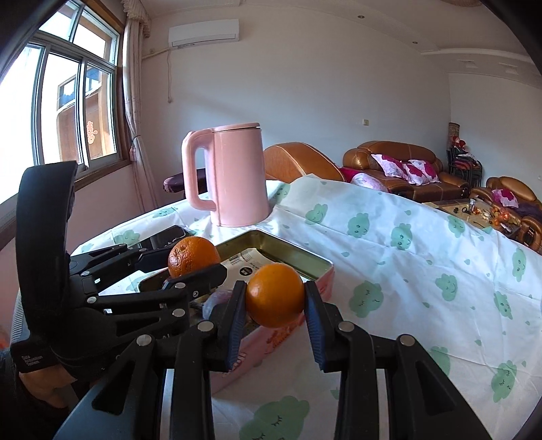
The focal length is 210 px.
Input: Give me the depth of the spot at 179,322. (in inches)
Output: The camera is 3.6 inches from the spot at 179,322.
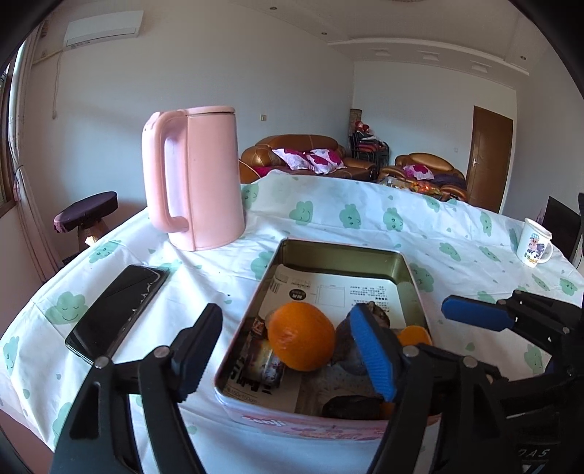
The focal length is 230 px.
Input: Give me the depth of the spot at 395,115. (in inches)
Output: The camera is 135.2 inches from the spot at 395,115.
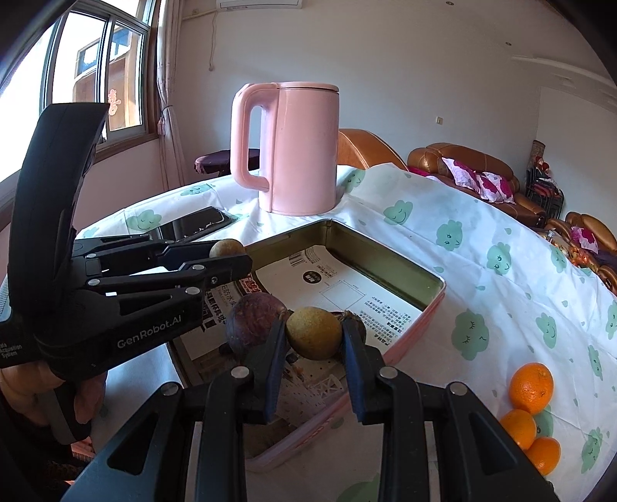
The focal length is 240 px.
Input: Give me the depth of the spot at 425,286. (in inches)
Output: The camera is 7.7 inches from the spot at 425,286.
